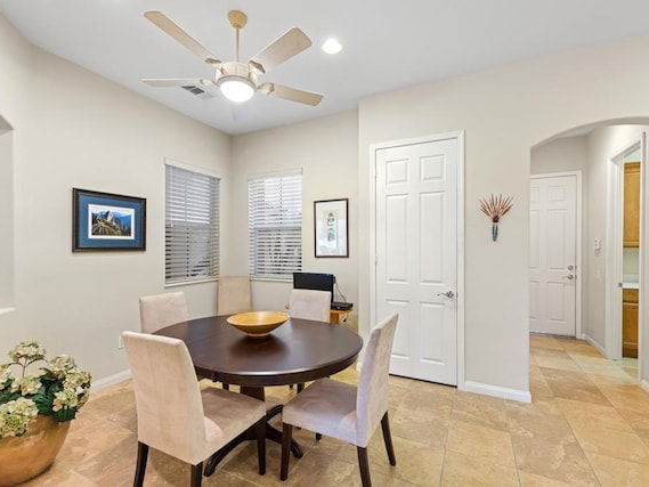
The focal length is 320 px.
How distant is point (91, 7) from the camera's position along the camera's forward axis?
2.17 metres

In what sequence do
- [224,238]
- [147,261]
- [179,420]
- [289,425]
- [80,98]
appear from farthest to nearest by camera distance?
1. [224,238]
2. [147,261]
3. [80,98]
4. [289,425]
5. [179,420]

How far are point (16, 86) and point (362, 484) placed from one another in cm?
359

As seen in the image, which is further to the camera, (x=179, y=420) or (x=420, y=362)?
(x=420, y=362)

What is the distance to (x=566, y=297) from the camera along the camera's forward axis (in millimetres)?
4768

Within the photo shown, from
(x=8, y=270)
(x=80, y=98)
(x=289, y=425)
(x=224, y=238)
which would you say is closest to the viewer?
(x=289, y=425)

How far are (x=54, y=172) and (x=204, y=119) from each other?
6.11ft

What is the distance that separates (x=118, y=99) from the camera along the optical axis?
10.6 ft

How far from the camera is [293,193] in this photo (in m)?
4.34

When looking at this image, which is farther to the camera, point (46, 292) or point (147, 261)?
point (147, 261)

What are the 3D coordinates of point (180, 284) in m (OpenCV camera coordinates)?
(-1.76, 0.51, 3.92)

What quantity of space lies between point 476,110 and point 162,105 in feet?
11.0

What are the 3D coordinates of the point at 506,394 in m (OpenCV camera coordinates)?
(1.62, 1.34, 2.89)

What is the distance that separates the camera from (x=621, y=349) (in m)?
3.81

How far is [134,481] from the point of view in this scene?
1.80 meters

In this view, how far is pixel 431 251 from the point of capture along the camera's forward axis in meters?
3.21

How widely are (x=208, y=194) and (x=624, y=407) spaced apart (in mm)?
4919

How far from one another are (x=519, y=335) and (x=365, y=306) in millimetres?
1433

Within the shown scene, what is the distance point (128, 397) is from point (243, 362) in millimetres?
1961

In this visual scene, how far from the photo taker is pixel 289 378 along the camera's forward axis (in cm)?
159

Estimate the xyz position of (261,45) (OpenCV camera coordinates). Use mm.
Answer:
(-508, -1603, 2596)

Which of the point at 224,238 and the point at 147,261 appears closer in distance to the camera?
the point at 147,261

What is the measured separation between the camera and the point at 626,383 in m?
3.16
